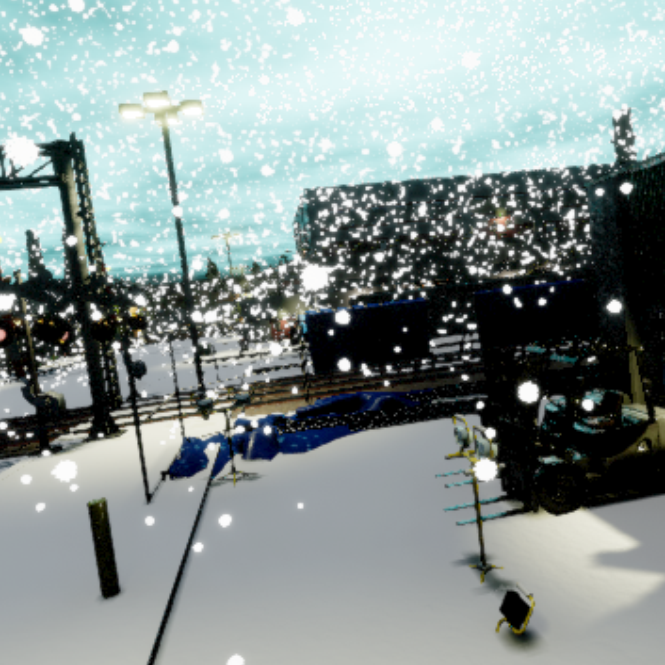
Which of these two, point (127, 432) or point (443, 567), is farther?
point (127, 432)

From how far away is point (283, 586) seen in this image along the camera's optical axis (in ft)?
24.2

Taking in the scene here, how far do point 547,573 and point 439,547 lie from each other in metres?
1.54

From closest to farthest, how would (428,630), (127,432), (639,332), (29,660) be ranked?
(428,630), (29,660), (639,332), (127,432)

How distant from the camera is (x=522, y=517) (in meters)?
8.38

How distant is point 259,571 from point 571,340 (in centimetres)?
675

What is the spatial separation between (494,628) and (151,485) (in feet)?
27.9

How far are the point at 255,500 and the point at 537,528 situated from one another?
518cm

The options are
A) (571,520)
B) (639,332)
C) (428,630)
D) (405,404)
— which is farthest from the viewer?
(405,404)

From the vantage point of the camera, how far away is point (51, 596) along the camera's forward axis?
775cm

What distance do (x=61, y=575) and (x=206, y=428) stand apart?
9.72 meters

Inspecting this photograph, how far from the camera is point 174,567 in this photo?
318 inches

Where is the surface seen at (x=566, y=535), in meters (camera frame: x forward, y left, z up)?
(7.57, -3.06, -2.66)

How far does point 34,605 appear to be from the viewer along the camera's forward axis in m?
7.56

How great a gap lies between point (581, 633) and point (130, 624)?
4.69 metres

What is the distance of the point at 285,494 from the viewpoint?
11.1 m

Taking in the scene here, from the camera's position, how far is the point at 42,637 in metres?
6.72

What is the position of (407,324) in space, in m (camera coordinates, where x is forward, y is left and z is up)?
(19.55, -2.54, 0.22)

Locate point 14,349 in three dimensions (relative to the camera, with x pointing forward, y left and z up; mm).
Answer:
(17361, 8647, -498)

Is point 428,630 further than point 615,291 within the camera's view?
No

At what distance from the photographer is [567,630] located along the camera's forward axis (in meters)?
5.52

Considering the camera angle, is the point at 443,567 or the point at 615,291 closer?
the point at 443,567

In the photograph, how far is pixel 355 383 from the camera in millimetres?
23347
